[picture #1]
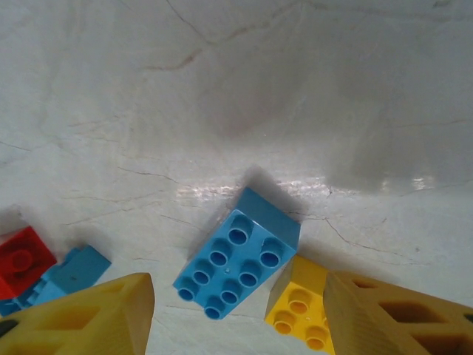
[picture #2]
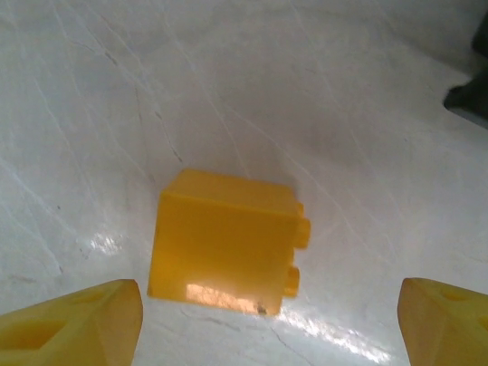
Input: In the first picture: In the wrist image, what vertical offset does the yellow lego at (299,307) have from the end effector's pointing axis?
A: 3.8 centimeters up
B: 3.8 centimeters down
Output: B
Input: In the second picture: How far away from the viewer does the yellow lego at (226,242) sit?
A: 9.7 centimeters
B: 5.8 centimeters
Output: A
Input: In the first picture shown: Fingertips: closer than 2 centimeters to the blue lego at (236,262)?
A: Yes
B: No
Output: B
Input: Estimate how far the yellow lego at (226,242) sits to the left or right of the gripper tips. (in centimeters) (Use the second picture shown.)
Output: 1.2 centimeters to the left
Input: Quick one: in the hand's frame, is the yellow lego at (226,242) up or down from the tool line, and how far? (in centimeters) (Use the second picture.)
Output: 1.1 centimeters up
